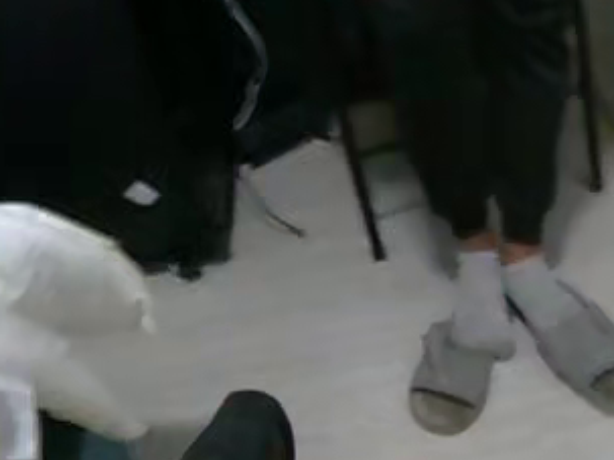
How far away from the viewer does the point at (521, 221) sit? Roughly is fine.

The depth is 46 inches.

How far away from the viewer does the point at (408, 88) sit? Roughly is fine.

The depth is 40 inches.

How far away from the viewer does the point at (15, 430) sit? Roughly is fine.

The depth is 29 inches.

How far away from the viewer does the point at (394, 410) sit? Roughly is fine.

The depth is 44 inches.

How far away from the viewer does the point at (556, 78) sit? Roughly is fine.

The depth is 42 inches.

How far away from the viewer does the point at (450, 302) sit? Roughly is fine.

The depth is 50 inches.

